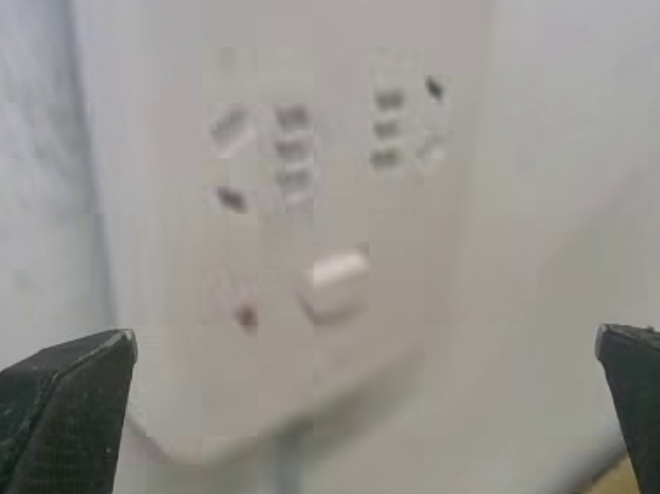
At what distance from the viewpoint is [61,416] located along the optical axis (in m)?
0.073

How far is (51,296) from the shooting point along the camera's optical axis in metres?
0.134

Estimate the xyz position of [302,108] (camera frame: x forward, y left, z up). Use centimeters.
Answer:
(12.7, 0.5, 2.5)

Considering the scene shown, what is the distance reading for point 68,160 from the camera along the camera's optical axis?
0.128 metres

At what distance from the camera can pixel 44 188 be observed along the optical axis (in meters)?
0.127

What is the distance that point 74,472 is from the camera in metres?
0.075

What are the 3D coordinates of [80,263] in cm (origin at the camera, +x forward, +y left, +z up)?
(13.4, 4.9, -0.3)

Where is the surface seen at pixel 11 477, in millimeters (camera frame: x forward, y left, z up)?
(62, 30, -22)

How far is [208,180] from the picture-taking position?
127 mm

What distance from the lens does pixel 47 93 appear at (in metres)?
0.122

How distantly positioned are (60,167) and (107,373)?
53 millimetres

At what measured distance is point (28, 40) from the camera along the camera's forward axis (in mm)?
117

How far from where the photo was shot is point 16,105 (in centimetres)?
12.0
